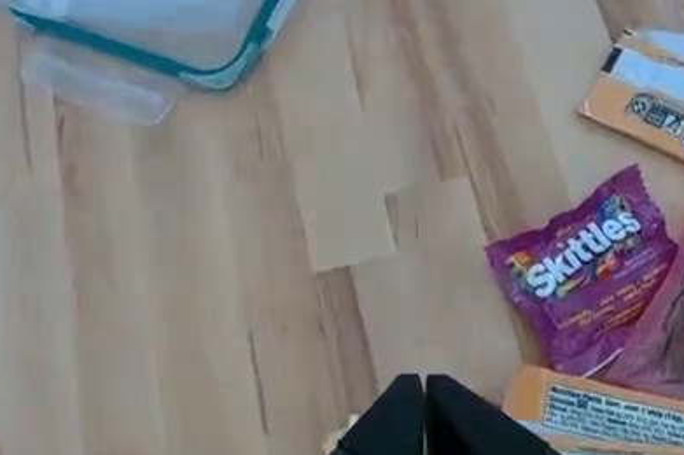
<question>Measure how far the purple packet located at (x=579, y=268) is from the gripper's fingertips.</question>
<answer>6.6 inches</answer>
